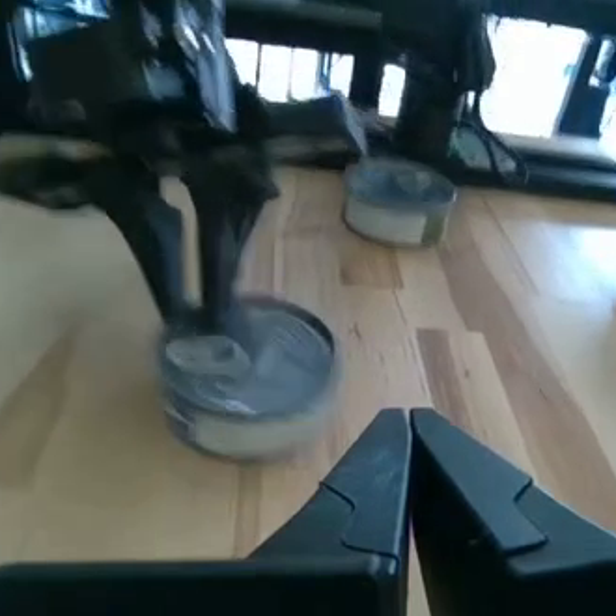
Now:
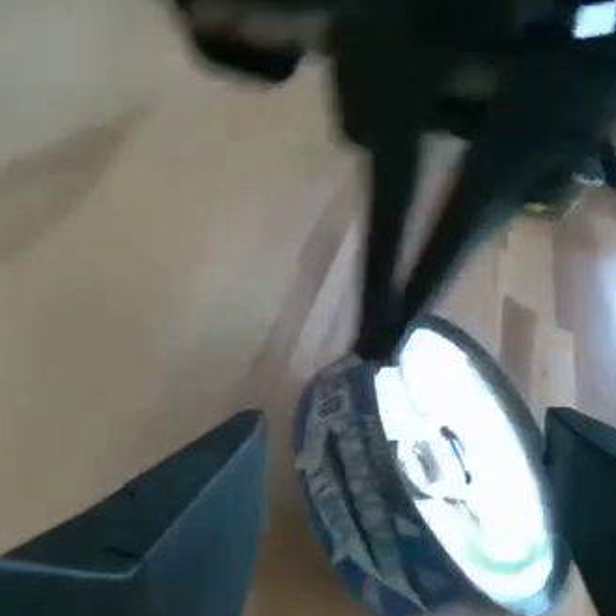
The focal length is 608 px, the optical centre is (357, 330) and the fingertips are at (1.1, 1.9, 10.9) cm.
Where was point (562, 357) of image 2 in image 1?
[479, 353]
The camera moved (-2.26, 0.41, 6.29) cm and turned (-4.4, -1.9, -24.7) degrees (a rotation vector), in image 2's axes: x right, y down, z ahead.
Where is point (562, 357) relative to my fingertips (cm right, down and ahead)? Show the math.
Same point in image 1: (479, 353)
Lens distortion: small
With the camera's turn undone = (479, 353) rotated by (4.4, 1.9, 24.7) degrees = (488, 361)
Parallax in x = 488 − 562 = -74 px
Pixels from centre = 488 − 357 = 131 px
Depth = (focal length × move right − pixels from centre × move ahead) / parallax = (608 × (-2.26) − 131 × 6.29) / (-74) = (-1374.08 − 823.99) / (-74) = -2198.07 / (-74) = 29.7 cm
Right of the camera = (x − centre x) × depth / focal length = (562 − 357) × 29.7 / 608 = 10.0 cm
Down from the camera = (y − centre y) × depth / focal length = (357 − 330) × 29.7 / 608 = 1.3 cm
From the fingertips = (right, down, depth) − fingertips = (10.0, 1.3, 29.7) − (1.1, 1.9, 10.9) = (8.9, -0.6, 18.8) cm
Would the fingertips close on that exact spot? no
